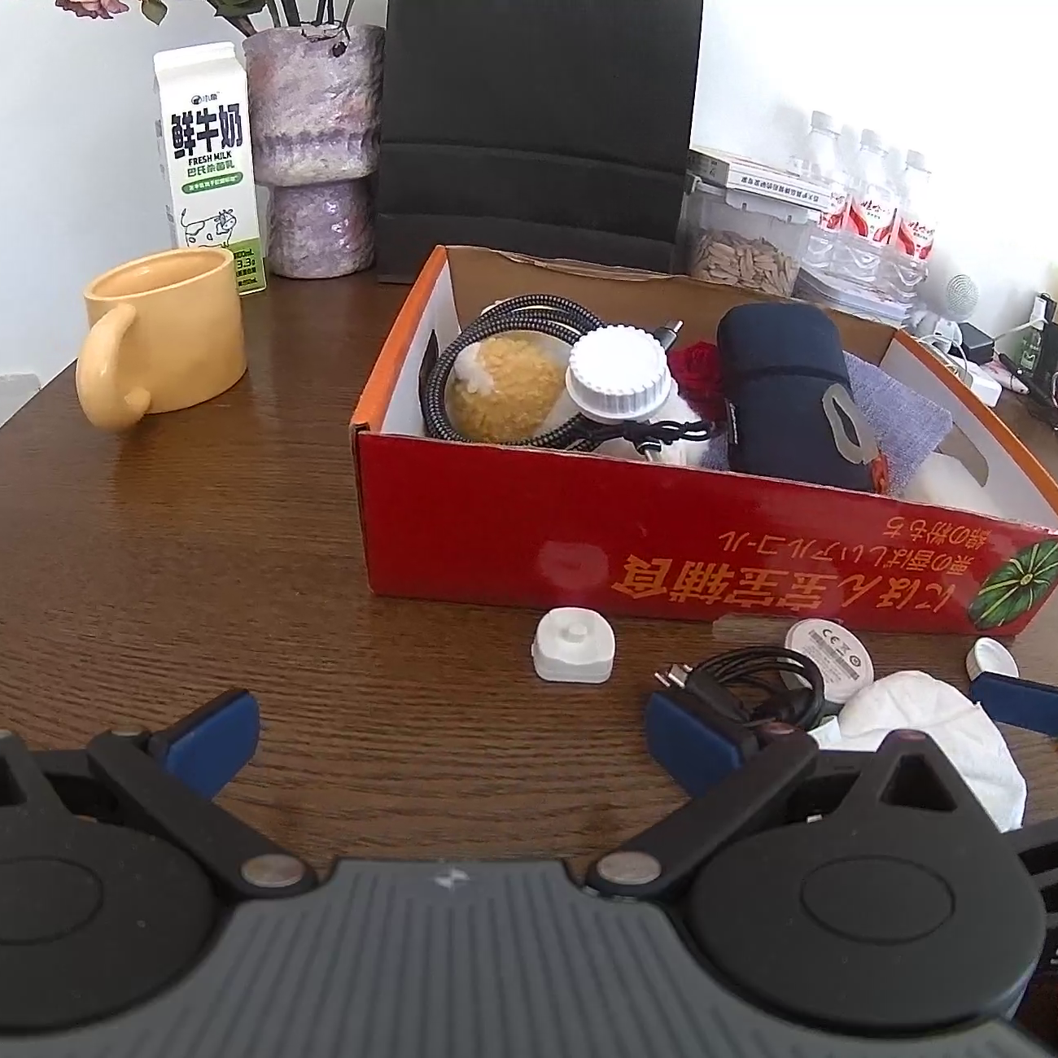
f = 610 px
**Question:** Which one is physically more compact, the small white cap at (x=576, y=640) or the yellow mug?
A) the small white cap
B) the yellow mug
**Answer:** A)

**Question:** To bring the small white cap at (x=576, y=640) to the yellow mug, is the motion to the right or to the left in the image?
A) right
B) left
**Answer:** B)

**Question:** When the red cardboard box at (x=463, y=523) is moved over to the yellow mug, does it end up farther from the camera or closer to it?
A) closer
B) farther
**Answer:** B)

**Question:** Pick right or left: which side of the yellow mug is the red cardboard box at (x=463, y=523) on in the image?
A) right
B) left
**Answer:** A)

